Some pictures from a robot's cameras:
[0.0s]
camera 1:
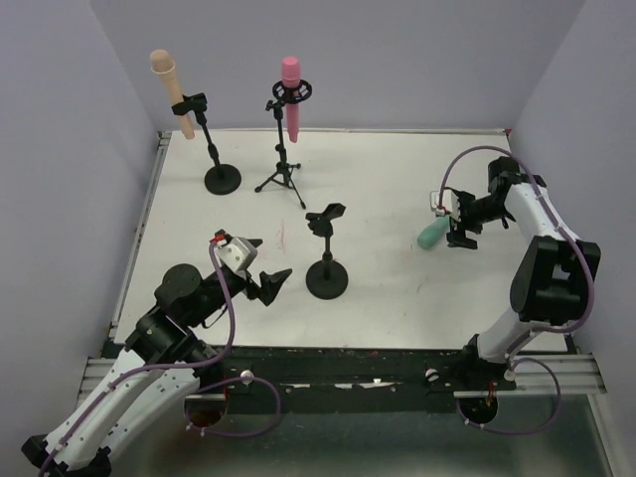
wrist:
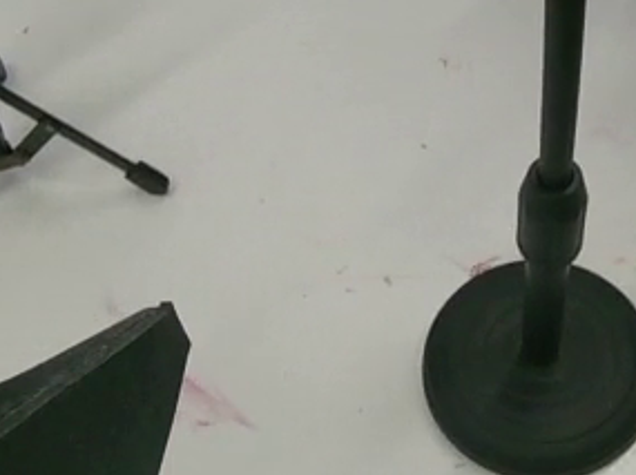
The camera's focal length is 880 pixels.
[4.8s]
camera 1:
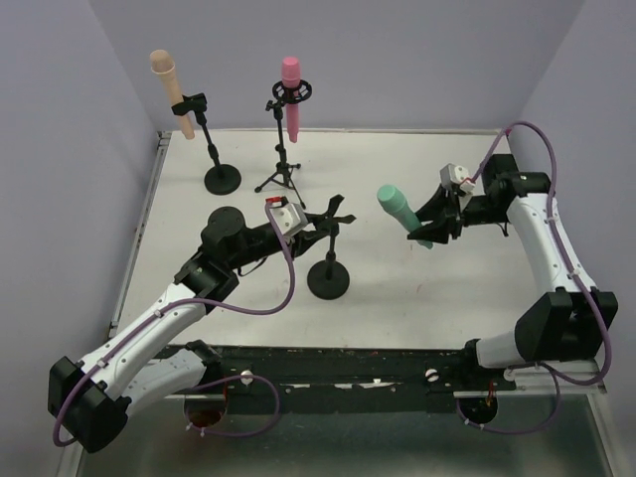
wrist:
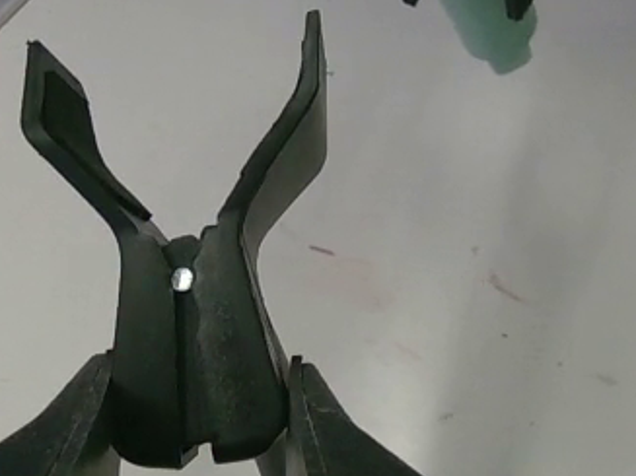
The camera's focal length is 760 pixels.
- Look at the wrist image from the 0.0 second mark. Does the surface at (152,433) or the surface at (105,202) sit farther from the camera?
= surface at (105,202)
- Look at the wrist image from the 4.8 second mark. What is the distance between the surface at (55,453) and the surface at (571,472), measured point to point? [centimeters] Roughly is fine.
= 38
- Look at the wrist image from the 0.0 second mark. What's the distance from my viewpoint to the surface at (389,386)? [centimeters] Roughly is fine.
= 42
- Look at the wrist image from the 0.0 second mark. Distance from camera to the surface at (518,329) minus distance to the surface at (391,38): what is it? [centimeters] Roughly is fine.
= -15
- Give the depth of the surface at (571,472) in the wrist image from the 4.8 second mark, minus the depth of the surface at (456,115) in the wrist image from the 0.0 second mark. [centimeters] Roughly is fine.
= -9
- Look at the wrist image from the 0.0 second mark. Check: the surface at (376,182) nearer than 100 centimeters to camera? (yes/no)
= yes
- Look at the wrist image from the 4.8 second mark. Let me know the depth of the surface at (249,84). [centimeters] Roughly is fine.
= 65
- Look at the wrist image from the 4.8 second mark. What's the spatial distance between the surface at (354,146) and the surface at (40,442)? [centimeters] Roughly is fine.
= 51
